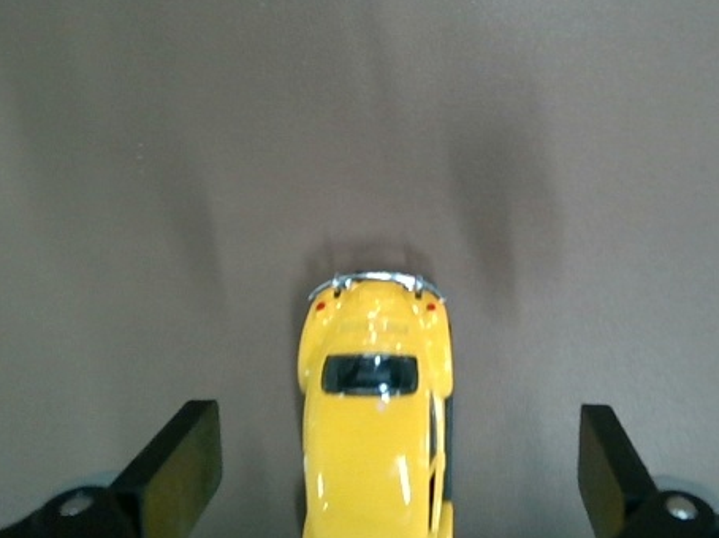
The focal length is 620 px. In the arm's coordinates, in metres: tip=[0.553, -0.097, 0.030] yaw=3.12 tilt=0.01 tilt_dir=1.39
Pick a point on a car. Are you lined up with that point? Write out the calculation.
Car: pixel (376, 342)
Spot straight below the gripper: (405, 418)
Error right in the image ≈ -0.007 m
Error up in the image ≈ 0.022 m
Image right, in the arm's axes = (cos(yaw), sin(yaw)) = (cos(3.12), sin(3.12)) = (-1.000, 0.022)
Image up, in the arm's axes = (-sin(yaw), cos(yaw)) = (-0.022, -1.000)
Move = error right × image right + error up × image up = -0.007 × (-1.000, 0.022) + 0.022 × (-0.022, -1.000) = (0.007, -0.022) m
New position = tip + move = (0.553, -0.097) + (0.007, -0.022) = (0.560, -0.119) m
Length of the move = √(0.007² + (-0.022)²) = 0.023 m
Lined up (within 0.02 m)? 0.023 ≥ 0.02, so no
